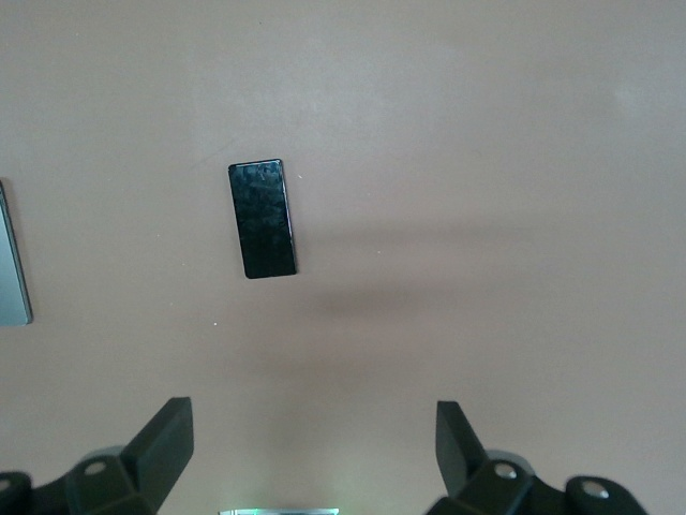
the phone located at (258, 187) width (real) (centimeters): 7.1
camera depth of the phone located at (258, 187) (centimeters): 55.7
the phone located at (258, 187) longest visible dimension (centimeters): 15.7
